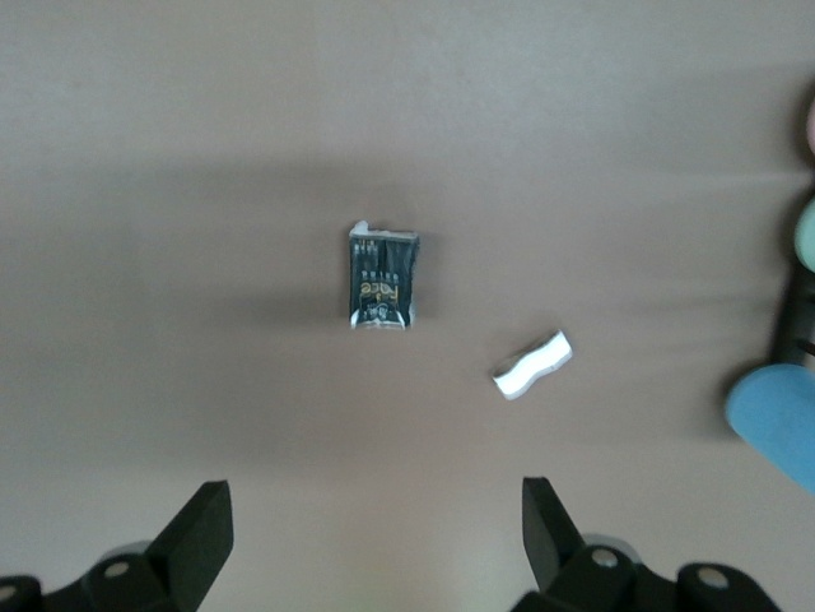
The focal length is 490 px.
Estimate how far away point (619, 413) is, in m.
0.448
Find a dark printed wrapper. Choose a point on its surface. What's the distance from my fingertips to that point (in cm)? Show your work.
Where the fingertips would meet: pixel (378, 487), depth ≈ 16.4 cm
Dark printed wrapper: pixel (383, 255), depth ≈ 37.5 cm
Forward = object depth - fingertip depth = 37.5 - 16.4 = 21.1 cm
Right of the fingertips ≈ -0.9 cm
Down from the fingertips ≈ -10.0 cm
Total distance = √(forward² + right² + down²) = √(21.1² + (-0.9)² + (-10.0)²) = 23.4 cm
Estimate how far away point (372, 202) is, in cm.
38.8
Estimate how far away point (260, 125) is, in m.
0.369
